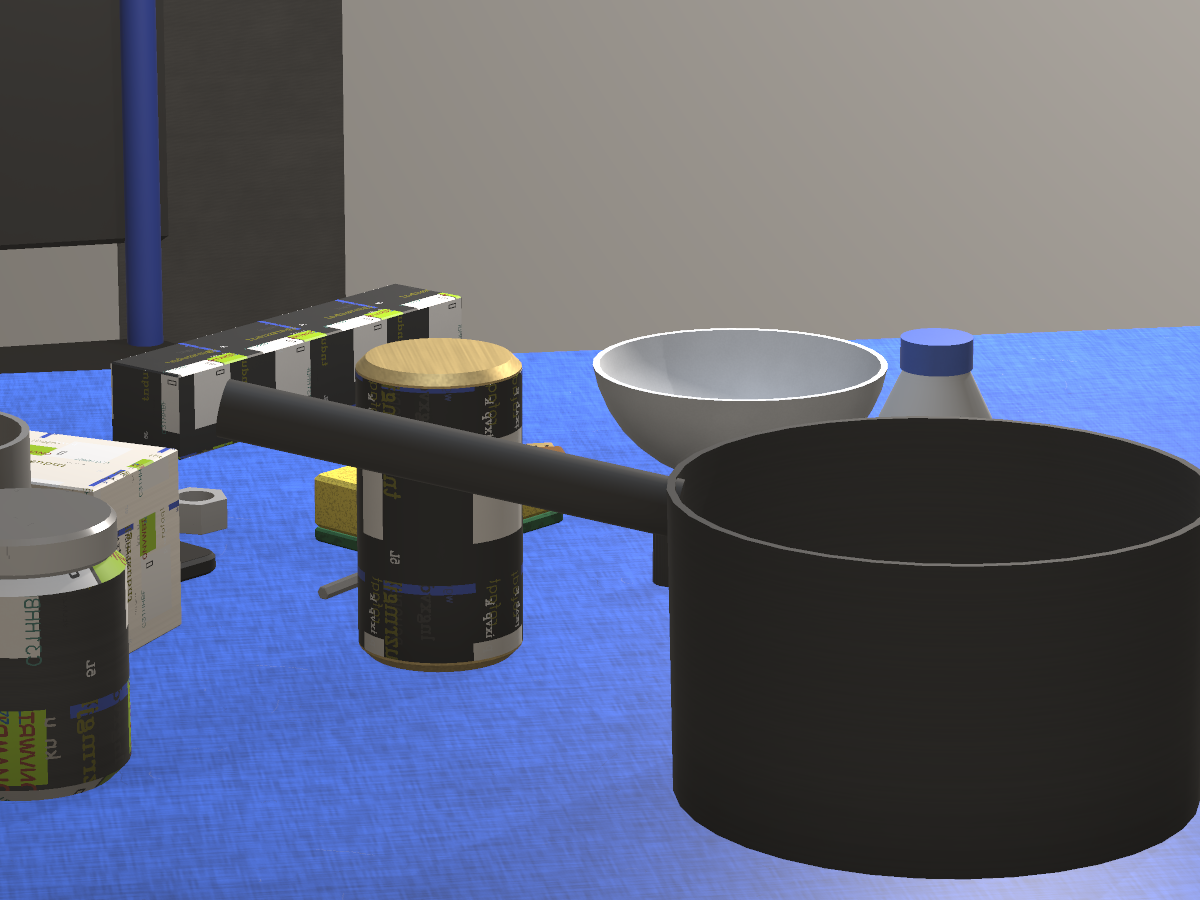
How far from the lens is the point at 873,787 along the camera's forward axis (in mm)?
1669

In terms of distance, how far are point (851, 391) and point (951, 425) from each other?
30.9 cm

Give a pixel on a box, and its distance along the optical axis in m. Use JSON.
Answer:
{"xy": [270, 356], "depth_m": 2.238}

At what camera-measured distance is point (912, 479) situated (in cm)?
183.7

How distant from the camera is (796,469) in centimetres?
182.2

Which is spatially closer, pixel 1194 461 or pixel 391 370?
pixel 391 370

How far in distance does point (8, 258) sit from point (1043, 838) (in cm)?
377.2

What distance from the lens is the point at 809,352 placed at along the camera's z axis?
2235 mm

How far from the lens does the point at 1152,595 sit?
1.673 m

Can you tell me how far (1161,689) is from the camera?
1690 mm

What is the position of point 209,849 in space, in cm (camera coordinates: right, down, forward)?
(-13.9, 14.2, 170.2)

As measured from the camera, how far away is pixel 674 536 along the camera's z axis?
5.642 feet

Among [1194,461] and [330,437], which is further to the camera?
[1194,461]

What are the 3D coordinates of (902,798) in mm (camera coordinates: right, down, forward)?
(105, 121, 1668)

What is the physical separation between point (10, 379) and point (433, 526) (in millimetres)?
520

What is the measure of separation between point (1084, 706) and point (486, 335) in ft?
11.150

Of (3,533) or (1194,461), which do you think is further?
(1194,461)

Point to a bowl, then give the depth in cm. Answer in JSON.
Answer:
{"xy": [732, 373], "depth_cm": 224.3}

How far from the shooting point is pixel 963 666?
165.2cm
